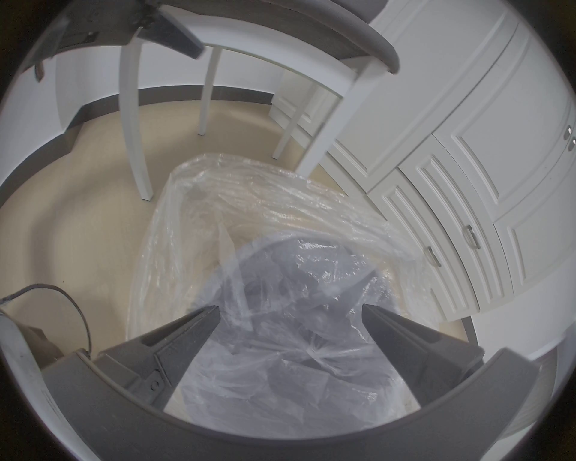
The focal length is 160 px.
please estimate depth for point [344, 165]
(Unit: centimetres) 66.6 centimetres.
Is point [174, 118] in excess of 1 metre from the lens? No.
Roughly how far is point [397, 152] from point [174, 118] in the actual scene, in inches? 37.5 inches.
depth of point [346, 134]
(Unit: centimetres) 59.7 centimetres.
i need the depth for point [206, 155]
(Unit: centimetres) 46.8 centimetres.
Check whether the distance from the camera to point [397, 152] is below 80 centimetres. Yes.
